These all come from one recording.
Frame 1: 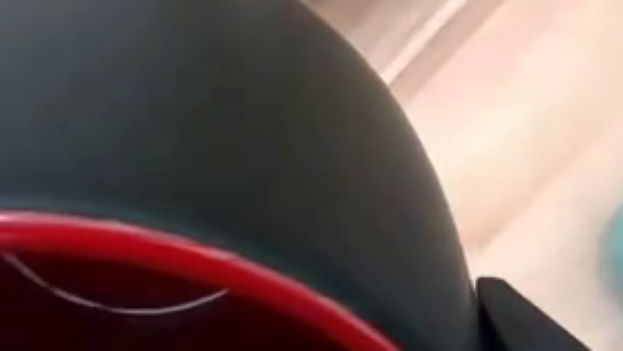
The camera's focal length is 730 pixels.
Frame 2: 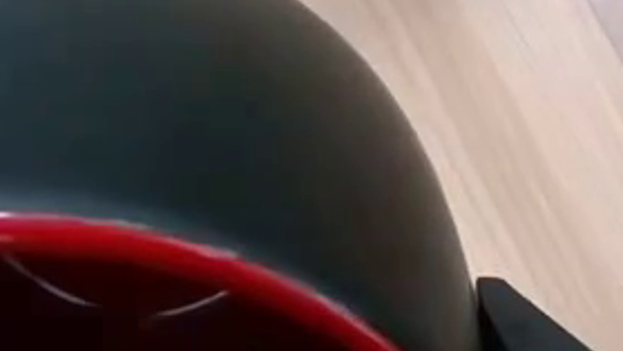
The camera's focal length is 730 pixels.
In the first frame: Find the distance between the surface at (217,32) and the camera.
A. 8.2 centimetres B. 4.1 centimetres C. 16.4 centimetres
A
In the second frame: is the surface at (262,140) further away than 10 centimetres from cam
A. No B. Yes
A
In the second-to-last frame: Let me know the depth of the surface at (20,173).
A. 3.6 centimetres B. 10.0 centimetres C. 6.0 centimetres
C
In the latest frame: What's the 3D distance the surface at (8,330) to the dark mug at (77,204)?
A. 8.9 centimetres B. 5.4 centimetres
A
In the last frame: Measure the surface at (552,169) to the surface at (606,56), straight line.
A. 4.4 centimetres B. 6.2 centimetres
A
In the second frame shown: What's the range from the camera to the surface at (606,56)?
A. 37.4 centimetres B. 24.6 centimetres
B
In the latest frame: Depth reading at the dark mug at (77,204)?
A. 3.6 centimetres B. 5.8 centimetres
B
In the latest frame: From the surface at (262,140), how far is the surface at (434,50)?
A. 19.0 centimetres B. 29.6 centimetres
A
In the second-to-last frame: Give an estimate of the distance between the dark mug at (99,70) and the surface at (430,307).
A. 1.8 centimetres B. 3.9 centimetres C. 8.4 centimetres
B
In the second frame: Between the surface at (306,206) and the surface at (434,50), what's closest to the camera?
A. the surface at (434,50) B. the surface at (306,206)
B
